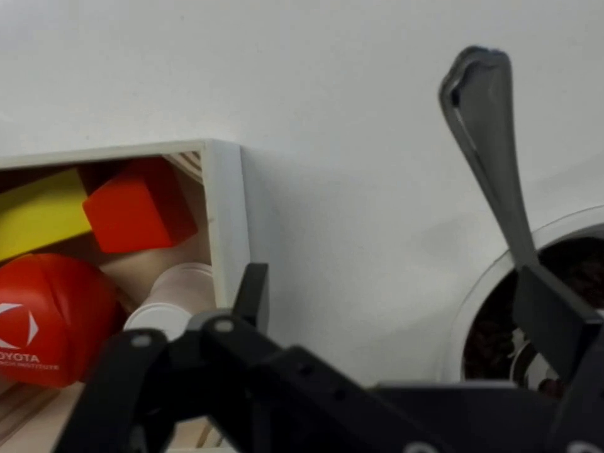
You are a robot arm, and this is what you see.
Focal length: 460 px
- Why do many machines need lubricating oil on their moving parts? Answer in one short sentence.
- Oil reduces friction, so the parts wear less and stay cooler.
- How much more depth does the point at (143, 199) have than the point at (470, 73)? Reply in plain English.
- That's about 60 mm.
- how far between the metal spoon at pixel (492, 138) and the point at (504, 105)
Reply in plain English.
- approx 11 mm
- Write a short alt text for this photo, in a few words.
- Gripper above a white table with a box and a bowl
- Please identify which of the metal spoon at pixel (492, 138) and the point at (571, 207) is nearest the camera. Reply in plain English.
- The metal spoon at pixel (492, 138), by the look of it.
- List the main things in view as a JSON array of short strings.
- ["white-edged box", "yellow block", "red block", "red rounded object with white lettering", "whitish cylindrical object", "metal utensil", "round white container with dark contents", "black gripper", "white surface"]
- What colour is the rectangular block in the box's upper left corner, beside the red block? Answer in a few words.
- Yellow
